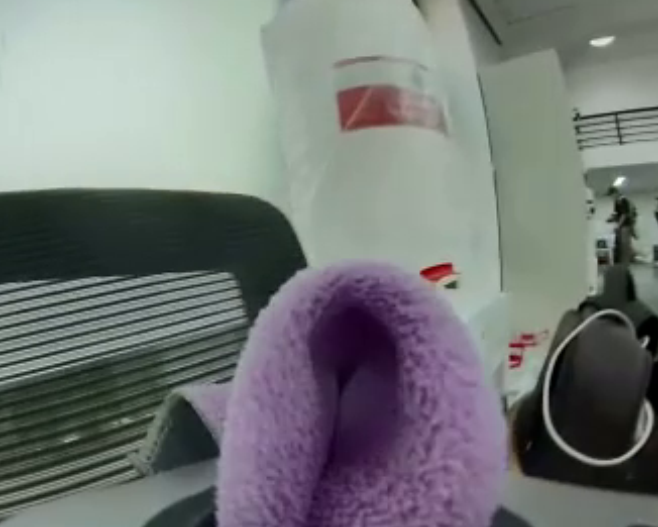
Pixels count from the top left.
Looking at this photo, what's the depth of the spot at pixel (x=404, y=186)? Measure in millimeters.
Looks like 396 millimeters.
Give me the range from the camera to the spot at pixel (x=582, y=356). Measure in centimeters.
26.2 centimeters, roughly.
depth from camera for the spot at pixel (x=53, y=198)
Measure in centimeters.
That's 11.2 centimeters.
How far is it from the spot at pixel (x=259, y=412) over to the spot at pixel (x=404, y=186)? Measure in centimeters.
Roughly 38.2 centimeters.
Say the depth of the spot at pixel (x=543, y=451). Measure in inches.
It's about 10.1 inches away.
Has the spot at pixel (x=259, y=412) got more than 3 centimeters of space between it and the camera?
yep
